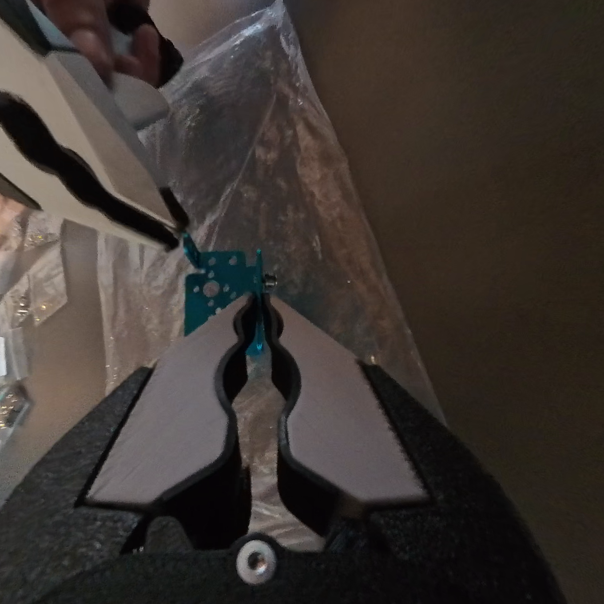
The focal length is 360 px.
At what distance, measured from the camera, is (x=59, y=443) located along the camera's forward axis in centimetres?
6.6

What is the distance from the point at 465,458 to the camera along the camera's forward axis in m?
0.073

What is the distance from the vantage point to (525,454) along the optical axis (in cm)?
12.1

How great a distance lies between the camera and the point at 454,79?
0.168 meters

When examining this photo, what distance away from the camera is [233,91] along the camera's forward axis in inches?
8.91

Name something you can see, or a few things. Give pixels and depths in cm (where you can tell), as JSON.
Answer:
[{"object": "blue perforated bracket", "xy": [212, 292], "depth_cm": 15.7}, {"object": "dark table", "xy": [505, 227], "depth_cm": 14.3}, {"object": "clear plastic bag", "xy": [297, 181]}]

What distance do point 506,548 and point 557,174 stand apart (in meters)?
0.131

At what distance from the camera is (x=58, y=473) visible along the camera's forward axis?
6.0cm

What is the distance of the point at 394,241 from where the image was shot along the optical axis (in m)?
0.159

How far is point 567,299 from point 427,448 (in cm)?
8.8

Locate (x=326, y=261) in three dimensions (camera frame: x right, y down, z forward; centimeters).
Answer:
(1.0, -1.8, 16.9)

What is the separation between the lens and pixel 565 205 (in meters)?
0.138

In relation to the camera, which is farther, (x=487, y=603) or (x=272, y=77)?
(x=272, y=77)

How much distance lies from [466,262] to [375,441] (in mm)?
94

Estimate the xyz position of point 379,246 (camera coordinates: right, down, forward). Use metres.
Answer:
(0.032, -0.023, 0.160)

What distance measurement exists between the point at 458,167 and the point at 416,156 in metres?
0.018
